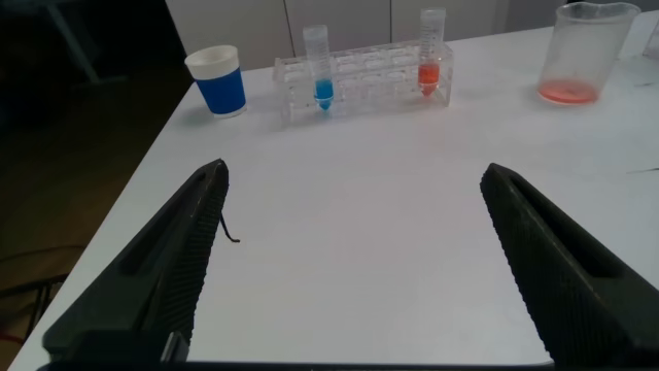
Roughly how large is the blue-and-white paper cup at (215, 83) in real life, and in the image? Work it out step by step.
Physical span ≈ 10.5 cm
Edge pixels: (210, 48), (221, 117)
Span in pixels = √((221 − 210)² + (117 − 48)²) = 70 px
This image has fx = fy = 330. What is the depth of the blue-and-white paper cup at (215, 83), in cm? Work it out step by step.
Depth = focal length × physical span / span in pixels = 330 × 10.5 / 70 = 49.5 cm
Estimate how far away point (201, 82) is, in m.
0.489
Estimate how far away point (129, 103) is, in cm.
257.0
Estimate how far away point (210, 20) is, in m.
1.168
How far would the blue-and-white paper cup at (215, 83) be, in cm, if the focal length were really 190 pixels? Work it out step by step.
Depth = focal length × physical span / span in pixels = 190 × 10.5 / 70 = 28.5 cm
